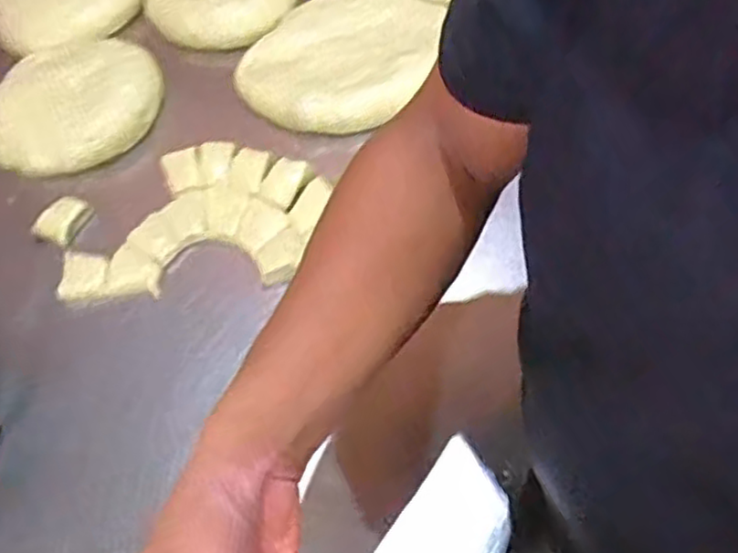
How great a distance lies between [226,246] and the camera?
673mm

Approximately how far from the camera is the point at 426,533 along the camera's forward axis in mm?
511

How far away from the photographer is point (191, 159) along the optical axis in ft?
2.363

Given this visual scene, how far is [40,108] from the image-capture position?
757 millimetres

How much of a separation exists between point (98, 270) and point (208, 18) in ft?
1.119

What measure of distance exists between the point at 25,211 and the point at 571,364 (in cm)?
61.0

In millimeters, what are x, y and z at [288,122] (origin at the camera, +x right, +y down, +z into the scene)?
(-85, -161, 730)

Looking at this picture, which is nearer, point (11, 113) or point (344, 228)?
point (344, 228)

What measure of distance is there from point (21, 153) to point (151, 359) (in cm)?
30.3

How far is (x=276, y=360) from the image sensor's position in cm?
36.2

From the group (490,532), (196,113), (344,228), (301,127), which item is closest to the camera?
(344,228)

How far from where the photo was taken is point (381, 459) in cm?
56.4

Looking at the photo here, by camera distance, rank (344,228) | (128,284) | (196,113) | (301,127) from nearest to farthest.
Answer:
(344,228) → (128,284) → (301,127) → (196,113)

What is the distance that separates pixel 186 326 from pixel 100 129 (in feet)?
0.923

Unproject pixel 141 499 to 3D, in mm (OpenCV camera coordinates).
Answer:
(-179, 175, 547)

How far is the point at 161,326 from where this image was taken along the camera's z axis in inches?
24.91

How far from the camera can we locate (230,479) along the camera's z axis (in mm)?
318

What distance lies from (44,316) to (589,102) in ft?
1.757

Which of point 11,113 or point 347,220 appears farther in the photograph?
point 11,113

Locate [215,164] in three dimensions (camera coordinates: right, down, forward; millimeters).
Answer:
(-159, -116, 722)

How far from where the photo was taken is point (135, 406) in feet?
1.914

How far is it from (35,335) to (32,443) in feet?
0.359

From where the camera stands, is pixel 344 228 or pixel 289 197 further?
pixel 289 197
